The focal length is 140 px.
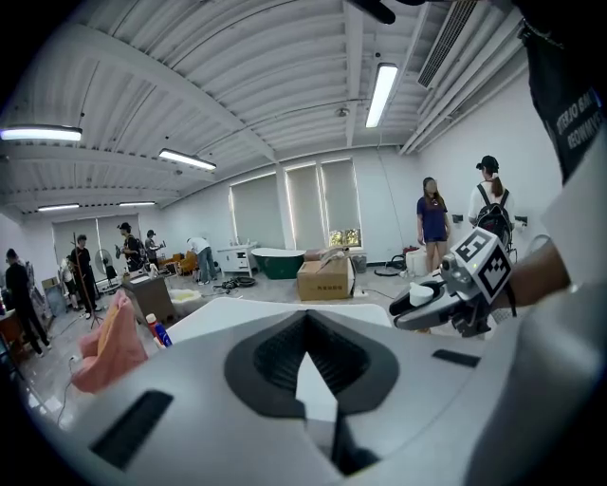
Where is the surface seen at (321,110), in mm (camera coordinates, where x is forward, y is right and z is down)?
(1738, 274, -2057)

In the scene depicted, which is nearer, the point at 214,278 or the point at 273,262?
the point at 273,262

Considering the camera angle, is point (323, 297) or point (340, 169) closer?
point (323, 297)

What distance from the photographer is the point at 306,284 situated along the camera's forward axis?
202.8 cm

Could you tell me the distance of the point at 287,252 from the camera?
311.7 cm

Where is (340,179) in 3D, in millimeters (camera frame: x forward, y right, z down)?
(3102, 826, -1466)

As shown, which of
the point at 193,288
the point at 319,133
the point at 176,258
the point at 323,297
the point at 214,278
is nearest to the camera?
the point at 323,297

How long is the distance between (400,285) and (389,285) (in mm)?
191

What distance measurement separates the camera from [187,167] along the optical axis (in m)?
2.56

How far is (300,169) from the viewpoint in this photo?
3295 mm

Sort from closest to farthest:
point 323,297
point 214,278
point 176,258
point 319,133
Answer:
point 323,297
point 319,133
point 214,278
point 176,258

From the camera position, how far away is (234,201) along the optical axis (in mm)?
3817

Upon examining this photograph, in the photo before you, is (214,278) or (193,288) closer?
(193,288)

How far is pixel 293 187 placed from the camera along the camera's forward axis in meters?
3.40

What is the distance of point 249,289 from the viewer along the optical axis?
2.66m

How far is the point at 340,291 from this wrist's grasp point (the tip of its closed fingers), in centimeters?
200.1

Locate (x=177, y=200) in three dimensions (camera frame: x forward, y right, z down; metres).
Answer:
(4.209, -4.729, -1.588)

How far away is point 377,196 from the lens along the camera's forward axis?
2.92 metres

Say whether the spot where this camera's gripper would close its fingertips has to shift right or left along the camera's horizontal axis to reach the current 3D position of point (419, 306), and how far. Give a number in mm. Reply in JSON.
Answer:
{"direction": "right", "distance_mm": 156}

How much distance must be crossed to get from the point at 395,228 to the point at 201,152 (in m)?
4.34

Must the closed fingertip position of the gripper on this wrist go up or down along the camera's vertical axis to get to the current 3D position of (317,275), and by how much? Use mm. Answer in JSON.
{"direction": "down", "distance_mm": 404}

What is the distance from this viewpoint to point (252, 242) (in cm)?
374.1

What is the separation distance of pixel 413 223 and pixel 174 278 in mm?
6830

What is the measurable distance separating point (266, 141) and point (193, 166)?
6.223 feet

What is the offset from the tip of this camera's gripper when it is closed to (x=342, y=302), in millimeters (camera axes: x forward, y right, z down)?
(1792, 537, 785)

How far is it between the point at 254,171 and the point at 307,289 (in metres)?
3.31

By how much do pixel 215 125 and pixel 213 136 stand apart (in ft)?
0.99
